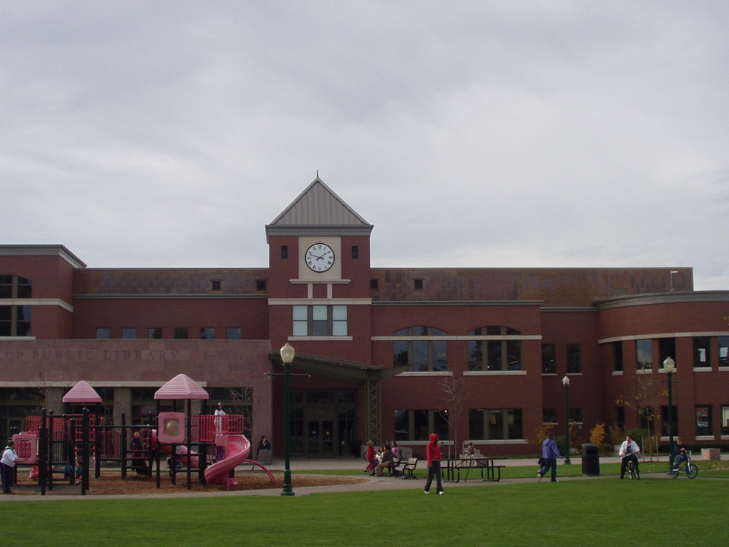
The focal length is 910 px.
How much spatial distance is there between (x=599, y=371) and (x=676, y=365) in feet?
22.1

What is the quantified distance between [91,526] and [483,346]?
39.1m

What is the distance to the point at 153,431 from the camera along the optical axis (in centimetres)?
3023

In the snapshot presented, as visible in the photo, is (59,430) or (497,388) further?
(497,388)

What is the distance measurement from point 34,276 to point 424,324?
73.0 feet

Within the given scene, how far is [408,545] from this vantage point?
45.2 ft

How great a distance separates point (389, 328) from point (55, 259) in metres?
19.3

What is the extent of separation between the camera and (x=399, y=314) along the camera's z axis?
53.3 metres

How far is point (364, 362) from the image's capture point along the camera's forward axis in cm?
5144

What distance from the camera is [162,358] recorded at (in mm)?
46125

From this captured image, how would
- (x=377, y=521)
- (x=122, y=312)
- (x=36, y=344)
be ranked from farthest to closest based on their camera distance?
1. (x=122, y=312)
2. (x=36, y=344)
3. (x=377, y=521)

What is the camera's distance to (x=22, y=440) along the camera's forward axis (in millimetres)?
29281

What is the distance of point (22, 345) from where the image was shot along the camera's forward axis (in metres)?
45.8

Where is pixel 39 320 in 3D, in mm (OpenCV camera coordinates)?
(-18054, 2633, 50719)

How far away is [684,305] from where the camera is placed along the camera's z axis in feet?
170

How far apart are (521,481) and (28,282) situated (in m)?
32.7

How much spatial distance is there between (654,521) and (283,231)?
3730 cm

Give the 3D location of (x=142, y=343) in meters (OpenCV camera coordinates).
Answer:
(-11.18, 3.54, 46.03)

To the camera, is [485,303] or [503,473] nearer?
[503,473]

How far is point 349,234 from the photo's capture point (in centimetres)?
5247

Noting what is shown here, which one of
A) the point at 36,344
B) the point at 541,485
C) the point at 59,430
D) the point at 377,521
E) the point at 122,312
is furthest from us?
the point at 122,312

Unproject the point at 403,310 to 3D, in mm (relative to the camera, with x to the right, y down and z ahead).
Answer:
(2281, 2148, 53312)

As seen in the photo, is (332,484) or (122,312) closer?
(332,484)
